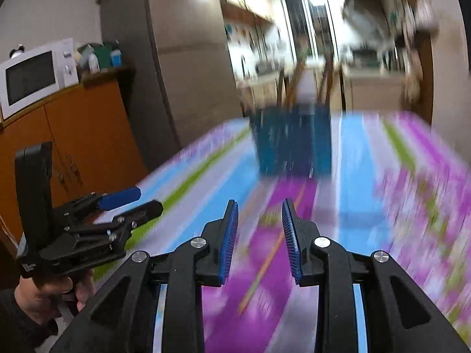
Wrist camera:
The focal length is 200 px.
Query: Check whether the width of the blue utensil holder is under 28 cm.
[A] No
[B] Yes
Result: B
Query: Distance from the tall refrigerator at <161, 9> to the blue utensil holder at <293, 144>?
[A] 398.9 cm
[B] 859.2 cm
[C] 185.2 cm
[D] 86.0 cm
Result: D
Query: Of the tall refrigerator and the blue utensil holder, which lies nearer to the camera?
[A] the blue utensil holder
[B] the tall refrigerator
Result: A
